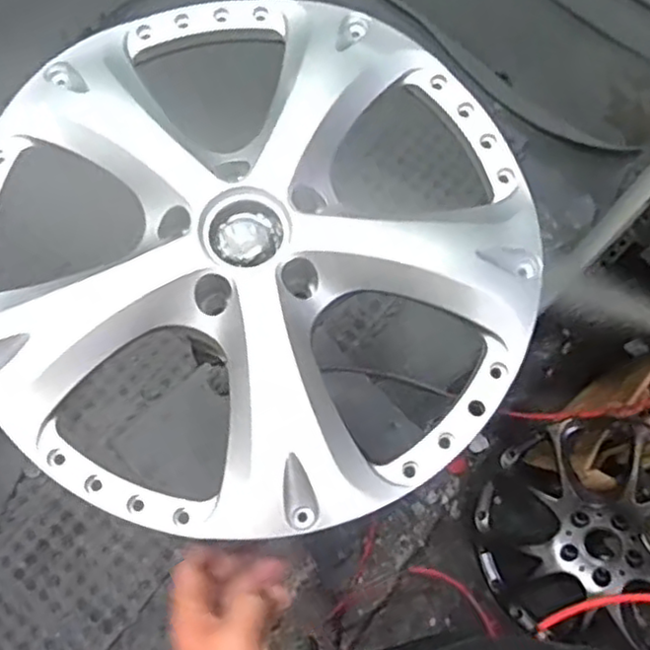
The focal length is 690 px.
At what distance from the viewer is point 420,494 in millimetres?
1494

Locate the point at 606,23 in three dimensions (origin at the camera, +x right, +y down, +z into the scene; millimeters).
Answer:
(569, -609, 1477)

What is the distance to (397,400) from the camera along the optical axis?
156.0 centimetres

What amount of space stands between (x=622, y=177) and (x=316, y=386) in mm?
1469

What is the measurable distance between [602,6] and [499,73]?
36.8 centimetres

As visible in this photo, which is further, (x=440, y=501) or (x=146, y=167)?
(x=440, y=501)

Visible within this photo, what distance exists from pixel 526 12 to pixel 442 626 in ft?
4.46

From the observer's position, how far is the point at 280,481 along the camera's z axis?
474mm

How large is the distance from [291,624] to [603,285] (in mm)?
1013

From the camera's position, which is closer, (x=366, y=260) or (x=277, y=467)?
(x=277, y=467)

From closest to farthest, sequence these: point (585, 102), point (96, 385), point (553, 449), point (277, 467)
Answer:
point (277, 467)
point (553, 449)
point (96, 385)
point (585, 102)

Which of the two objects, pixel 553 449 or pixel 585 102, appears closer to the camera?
pixel 553 449

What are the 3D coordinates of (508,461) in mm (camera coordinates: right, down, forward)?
(373, 280, 1404)

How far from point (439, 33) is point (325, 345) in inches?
34.41

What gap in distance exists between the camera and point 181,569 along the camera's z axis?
489 millimetres

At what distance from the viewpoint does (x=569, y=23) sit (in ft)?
5.12

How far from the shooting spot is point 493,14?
1.70 meters

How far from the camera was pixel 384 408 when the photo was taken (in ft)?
5.06

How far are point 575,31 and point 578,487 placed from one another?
97.2 cm

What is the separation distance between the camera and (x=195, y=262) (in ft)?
1.74

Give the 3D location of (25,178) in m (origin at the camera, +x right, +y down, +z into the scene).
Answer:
(-0.247, -0.120, 0.569)

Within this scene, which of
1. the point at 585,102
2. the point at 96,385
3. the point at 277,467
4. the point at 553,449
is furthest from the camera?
the point at 585,102

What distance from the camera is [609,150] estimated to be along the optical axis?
171.8 centimetres
